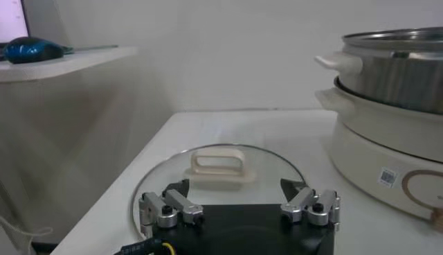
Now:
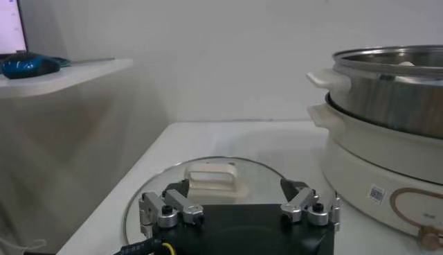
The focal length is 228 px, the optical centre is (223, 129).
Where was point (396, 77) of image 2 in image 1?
[411, 54]
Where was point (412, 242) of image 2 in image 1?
[425, 225]
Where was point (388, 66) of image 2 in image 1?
[403, 43]
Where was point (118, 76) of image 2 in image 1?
[121, 65]
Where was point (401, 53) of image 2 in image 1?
[413, 36]
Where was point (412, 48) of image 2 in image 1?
[424, 31]
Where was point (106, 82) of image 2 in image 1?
[110, 72]
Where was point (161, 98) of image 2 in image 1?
[165, 87]
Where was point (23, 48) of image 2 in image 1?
[26, 35]
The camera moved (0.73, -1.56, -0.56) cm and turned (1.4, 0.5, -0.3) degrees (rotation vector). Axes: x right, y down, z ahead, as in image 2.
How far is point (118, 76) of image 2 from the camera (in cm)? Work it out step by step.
In image 1: (121, 65)
Lens distortion: small
Corrected for the turn = (121, 65) rotated by (-1.4, -0.5, 0.3) degrees = (120, 70)
Shift in y = 70 − 76 = -6 px, too small to triangulate
Depth by eye ≈ 69.9 cm
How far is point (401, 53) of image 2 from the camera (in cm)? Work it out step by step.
In image 1: (413, 36)
Lens distortion: small
Corrected for the turn = (413, 36) rotated by (-1.4, -0.5, 0.3) degrees = (408, 44)
Shift in y = 44 − 53 = -9 px, too small to triangulate
Depth by eye ≈ 42.8 cm
